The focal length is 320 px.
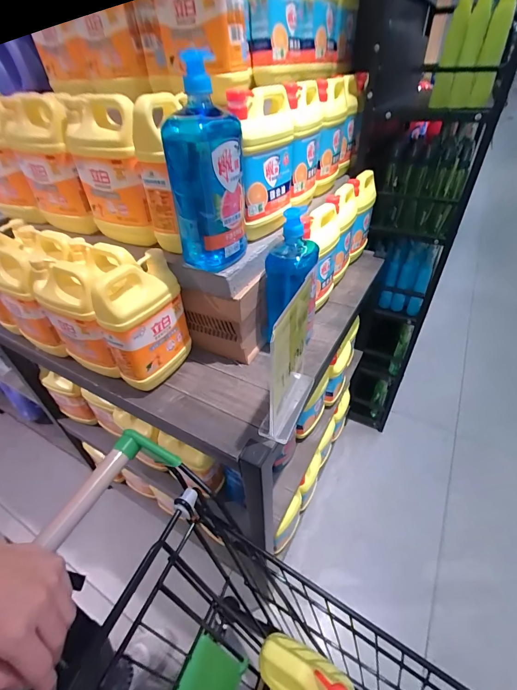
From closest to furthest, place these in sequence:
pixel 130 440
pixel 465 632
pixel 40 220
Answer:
1. pixel 130 440
2. pixel 40 220
3. pixel 465 632

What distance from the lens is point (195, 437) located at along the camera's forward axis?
0.53m

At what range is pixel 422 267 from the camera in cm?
104.7

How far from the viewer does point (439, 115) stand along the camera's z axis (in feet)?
2.66

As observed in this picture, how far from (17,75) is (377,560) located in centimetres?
177.7

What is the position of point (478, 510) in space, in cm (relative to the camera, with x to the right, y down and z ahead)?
(83.0, 62.3, 121.4)

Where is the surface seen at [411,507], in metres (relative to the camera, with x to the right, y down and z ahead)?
(0.609, 0.646, 1.281)

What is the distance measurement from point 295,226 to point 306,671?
2.237 ft

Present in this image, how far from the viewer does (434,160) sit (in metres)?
0.85

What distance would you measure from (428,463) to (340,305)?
3.281 feet

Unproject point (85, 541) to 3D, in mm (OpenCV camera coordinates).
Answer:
(-624, 705, 1158)

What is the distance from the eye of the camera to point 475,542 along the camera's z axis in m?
1.16

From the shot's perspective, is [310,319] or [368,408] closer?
[310,319]

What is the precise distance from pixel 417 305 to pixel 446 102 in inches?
21.63

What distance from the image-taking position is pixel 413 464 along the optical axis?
1.40 m

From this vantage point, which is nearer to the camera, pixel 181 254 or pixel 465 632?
pixel 181 254

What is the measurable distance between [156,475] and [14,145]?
2.625 feet

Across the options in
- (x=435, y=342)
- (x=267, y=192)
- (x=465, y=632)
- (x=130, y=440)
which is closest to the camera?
(x=130, y=440)

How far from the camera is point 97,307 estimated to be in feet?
1.61

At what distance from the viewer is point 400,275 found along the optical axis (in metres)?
1.08

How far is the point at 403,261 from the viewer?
3.458ft

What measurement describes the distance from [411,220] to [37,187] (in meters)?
0.95
